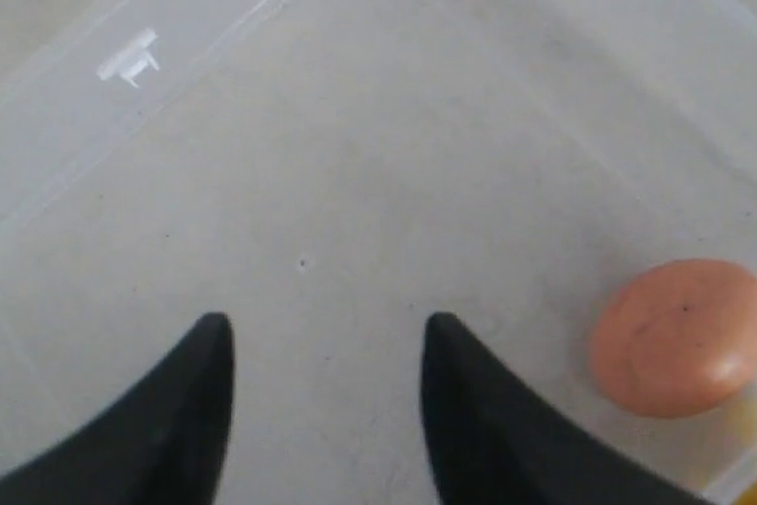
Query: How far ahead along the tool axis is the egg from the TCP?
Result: 6.1 cm
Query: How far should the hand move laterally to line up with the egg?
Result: right 10.1 cm
